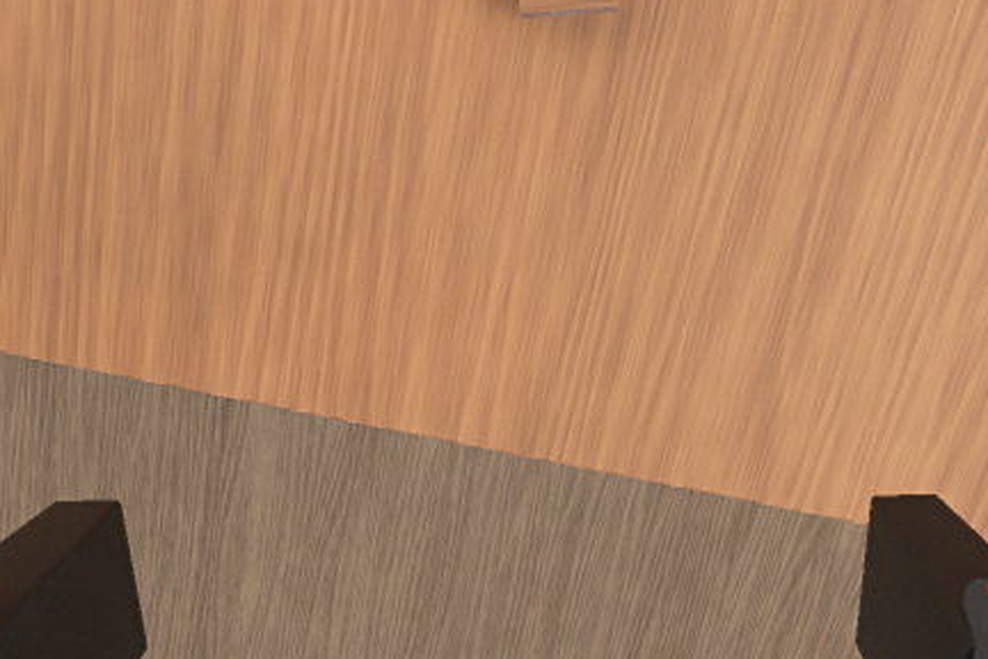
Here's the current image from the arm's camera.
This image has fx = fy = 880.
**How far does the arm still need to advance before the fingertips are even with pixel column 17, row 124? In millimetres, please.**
Roughly 251 millimetres

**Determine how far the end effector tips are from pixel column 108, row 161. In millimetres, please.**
Roughly 305 millimetres

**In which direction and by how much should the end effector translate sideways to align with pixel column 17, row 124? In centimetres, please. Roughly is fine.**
Left: 21 centimetres

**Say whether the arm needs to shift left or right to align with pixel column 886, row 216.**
Right

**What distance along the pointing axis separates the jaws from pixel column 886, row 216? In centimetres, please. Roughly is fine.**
Roughly 25 centimetres

